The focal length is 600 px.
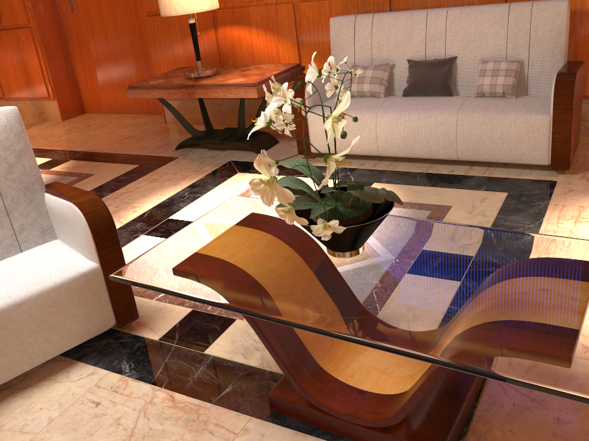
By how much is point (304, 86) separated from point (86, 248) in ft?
7.31

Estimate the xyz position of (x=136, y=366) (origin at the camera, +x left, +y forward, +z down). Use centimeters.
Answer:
(61, 234, 57)

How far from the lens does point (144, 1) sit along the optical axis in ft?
17.5

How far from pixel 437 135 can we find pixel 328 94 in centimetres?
187

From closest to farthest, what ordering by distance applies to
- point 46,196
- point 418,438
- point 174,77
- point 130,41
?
point 418,438 → point 46,196 → point 174,77 → point 130,41

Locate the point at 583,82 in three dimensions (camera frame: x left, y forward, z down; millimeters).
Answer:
(-1786, 3742, -855)

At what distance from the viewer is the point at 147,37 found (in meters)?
5.53

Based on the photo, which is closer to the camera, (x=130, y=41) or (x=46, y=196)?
(x=46, y=196)

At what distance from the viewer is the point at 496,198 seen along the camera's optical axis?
11.0 ft

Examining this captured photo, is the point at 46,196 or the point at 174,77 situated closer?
the point at 46,196

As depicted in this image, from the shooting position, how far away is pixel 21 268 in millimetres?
2359

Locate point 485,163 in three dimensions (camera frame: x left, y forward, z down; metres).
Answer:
(-1.23, 3.89, -0.37)

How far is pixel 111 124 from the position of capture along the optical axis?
20.3 feet

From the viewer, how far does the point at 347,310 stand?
1.64 m

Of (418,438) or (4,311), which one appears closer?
(418,438)

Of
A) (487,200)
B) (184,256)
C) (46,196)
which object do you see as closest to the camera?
(184,256)

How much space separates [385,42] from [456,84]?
585 millimetres

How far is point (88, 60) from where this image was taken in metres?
6.50

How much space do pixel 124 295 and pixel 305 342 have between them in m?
0.91

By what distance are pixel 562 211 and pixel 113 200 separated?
9.12 feet

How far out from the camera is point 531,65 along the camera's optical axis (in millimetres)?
3756

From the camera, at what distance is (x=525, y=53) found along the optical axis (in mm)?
3753

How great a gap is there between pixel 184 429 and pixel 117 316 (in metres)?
0.69
